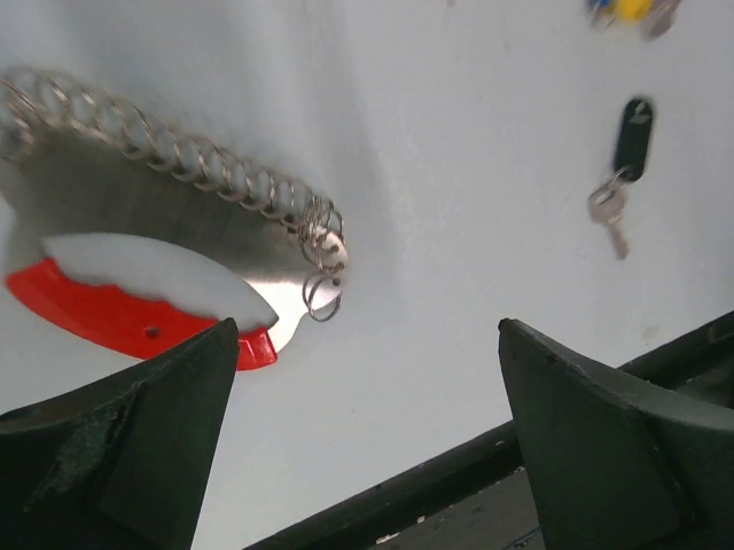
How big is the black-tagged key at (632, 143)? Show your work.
True span ≈ 4.7 cm
Opposite edges: (625, 181), (642, 98)
Span in the image = √((642 - 625)² + (181 - 98)²) = 85 px
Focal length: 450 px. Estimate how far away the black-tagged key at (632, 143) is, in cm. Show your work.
Distance = focal length · true span / span in the image = 450 · 4.7 / 85 = 24.9 cm
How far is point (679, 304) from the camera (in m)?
0.318
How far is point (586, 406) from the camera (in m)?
0.090
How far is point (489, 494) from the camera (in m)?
0.308
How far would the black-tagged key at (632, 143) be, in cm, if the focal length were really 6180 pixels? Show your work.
Distance = focal length · true span / span in the image = 6180 · 4.7 / 85 = 341.7 cm
